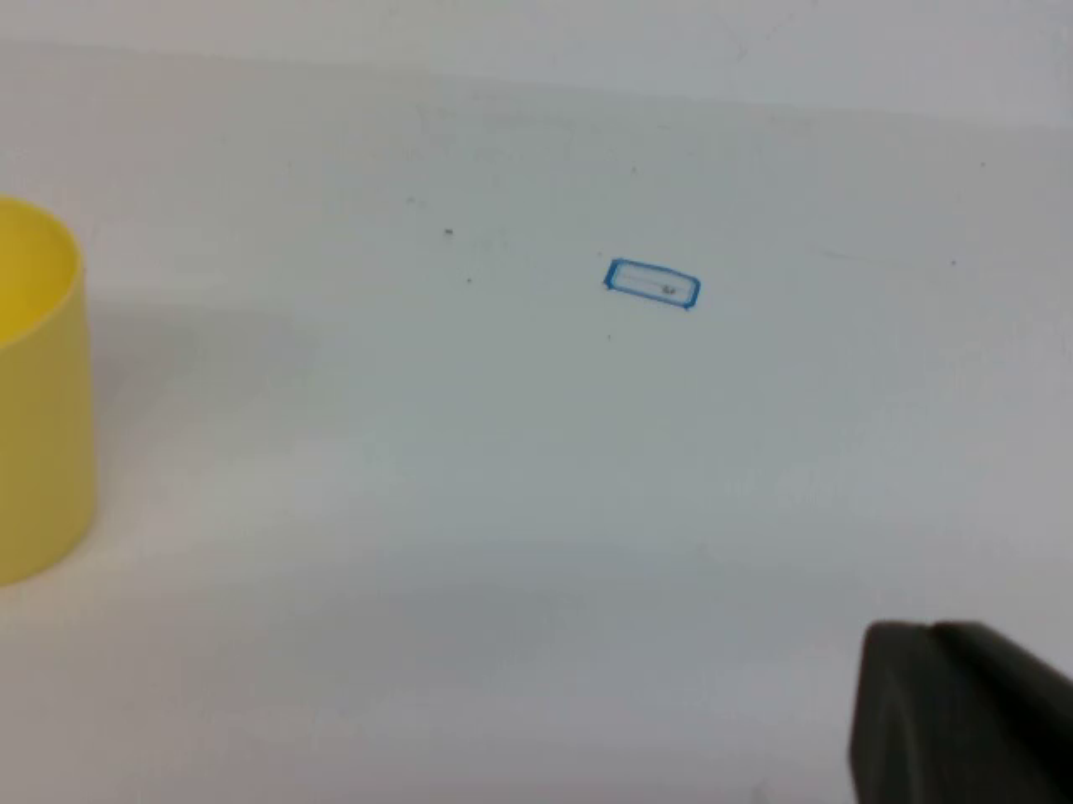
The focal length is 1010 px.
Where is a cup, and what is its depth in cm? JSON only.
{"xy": [36, 394], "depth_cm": 24.4}
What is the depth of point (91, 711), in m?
0.26
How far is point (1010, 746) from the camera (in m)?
0.09
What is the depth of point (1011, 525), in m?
0.34
